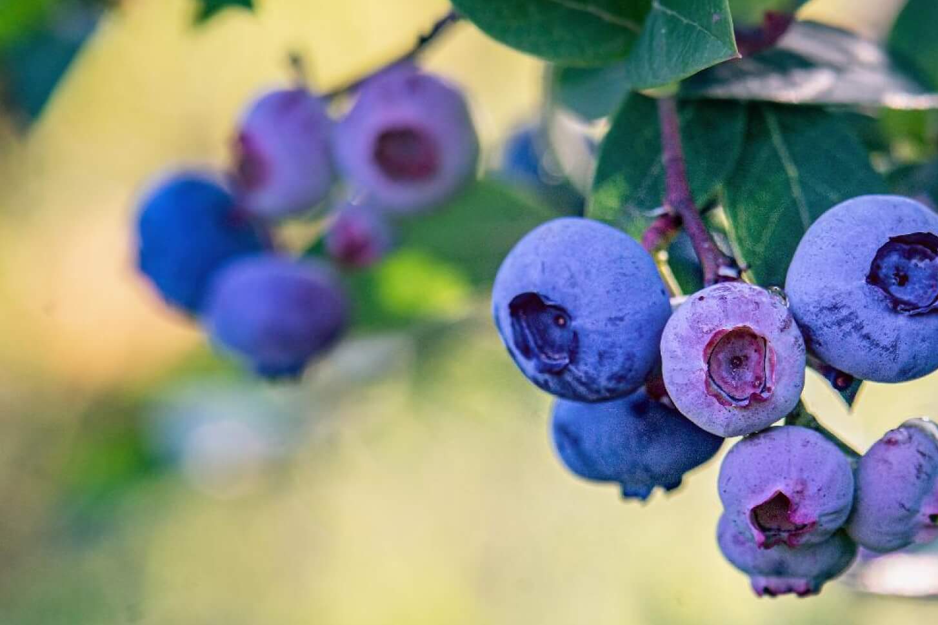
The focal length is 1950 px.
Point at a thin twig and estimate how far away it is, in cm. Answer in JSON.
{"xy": [686, 199], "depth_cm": 17.1}
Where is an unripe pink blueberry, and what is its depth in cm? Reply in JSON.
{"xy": [733, 359], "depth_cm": 15.5}
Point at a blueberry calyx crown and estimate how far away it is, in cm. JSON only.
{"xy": [915, 273], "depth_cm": 15.6}
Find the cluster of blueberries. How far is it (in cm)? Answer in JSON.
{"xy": [752, 378], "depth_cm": 15.4}
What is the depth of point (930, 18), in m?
0.232
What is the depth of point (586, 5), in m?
0.187
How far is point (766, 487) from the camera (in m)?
0.157
